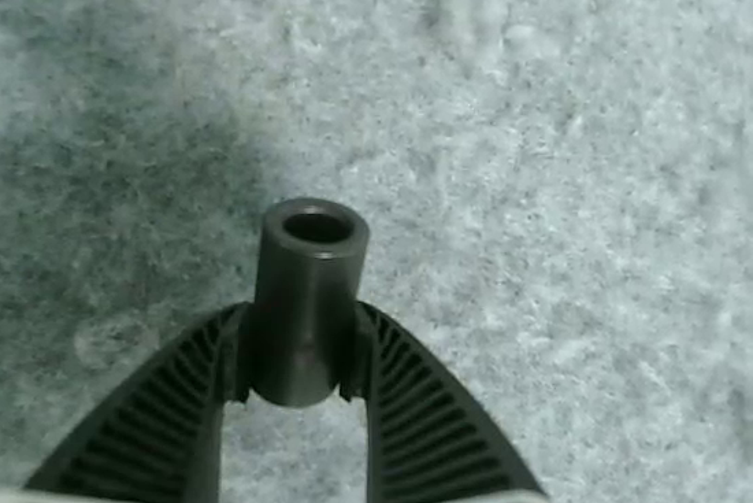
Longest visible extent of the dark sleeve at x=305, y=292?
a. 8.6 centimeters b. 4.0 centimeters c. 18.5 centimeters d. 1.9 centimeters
b
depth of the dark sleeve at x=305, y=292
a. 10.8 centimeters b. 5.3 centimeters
a
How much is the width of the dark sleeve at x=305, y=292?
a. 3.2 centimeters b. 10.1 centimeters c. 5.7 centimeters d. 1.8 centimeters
d
